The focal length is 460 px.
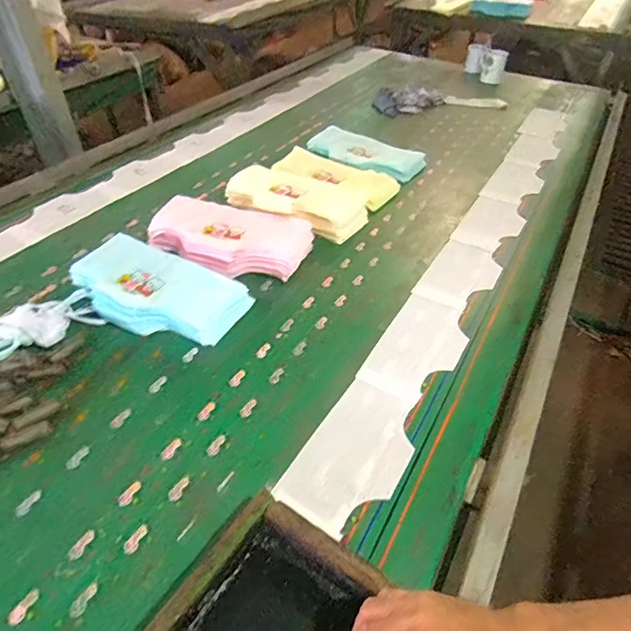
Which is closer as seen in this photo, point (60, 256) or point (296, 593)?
point (296, 593)

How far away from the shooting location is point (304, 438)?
2.229ft

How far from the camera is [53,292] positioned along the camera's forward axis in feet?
2.923

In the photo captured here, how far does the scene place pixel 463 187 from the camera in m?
1.293

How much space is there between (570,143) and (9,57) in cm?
192.8

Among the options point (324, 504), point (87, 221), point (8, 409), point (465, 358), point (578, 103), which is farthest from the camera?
point (578, 103)

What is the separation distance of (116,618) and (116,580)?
39 millimetres

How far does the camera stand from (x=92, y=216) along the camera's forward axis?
3.856ft

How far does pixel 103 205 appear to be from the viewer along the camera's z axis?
3.981 feet

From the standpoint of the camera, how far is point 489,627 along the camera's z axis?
39.4 cm

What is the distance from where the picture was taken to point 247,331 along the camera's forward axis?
843 millimetres

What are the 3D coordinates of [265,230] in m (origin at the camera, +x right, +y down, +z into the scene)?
(-0.108, -0.182, 0.990)

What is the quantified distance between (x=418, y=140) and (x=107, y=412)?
52.70 inches

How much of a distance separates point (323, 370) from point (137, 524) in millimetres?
352

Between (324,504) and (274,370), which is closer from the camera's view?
(324,504)

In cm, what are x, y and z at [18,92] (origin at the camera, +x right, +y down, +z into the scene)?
(-108.1, -81.3, 168.2)

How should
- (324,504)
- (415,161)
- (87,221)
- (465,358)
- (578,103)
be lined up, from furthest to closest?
(578,103) > (415,161) > (87,221) > (465,358) > (324,504)

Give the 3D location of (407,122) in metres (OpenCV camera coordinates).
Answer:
(0.328, -0.692, 1.658)

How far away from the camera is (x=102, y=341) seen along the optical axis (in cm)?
81.3

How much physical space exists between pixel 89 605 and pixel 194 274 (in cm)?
53.8

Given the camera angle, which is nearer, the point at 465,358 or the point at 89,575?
the point at 89,575

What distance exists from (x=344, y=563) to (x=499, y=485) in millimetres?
266

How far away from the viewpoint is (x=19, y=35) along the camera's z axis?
1537 millimetres
